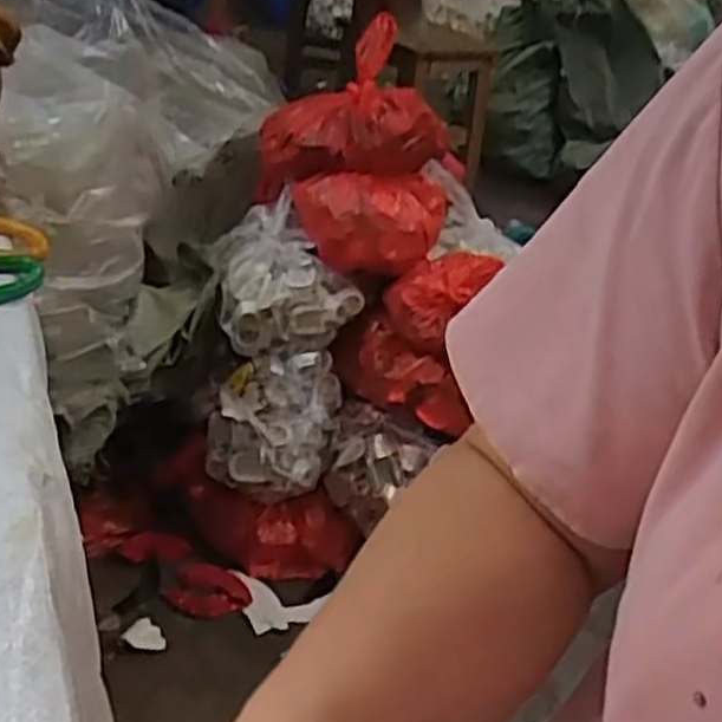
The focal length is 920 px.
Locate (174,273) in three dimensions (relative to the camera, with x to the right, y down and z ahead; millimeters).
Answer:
(-300, -141, 1481)

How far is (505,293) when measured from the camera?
0.350m

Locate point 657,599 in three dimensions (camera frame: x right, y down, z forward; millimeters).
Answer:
(82, 66, 256)

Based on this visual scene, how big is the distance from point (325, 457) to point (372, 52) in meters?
0.631

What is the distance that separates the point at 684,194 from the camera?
265mm

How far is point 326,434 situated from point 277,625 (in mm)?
272

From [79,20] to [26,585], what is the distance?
1.208 meters

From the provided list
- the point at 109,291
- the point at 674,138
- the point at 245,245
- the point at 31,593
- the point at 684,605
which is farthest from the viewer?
the point at 245,245

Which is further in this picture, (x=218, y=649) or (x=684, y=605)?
(x=218, y=649)

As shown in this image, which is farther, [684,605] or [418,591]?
[418,591]

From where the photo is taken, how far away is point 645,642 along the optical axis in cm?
25.3

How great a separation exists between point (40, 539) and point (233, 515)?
37.87 inches

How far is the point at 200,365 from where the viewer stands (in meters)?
1.390

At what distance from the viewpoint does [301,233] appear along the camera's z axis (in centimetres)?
136.2

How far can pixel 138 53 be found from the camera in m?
1.352

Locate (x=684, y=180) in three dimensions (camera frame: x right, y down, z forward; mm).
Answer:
(93, -52, 266)

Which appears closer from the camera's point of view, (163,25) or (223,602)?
(223,602)

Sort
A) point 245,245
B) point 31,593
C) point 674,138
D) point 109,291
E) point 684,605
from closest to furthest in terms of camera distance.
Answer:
point 684,605, point 674,138, point 31,593, point 109,291, point 245,245

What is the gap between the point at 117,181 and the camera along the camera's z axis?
1219mm

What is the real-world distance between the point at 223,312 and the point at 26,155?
34.5cm

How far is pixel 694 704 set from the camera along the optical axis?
0.770ft

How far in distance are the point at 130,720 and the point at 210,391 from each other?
18.55 inches

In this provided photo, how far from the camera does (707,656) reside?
23.4 cm
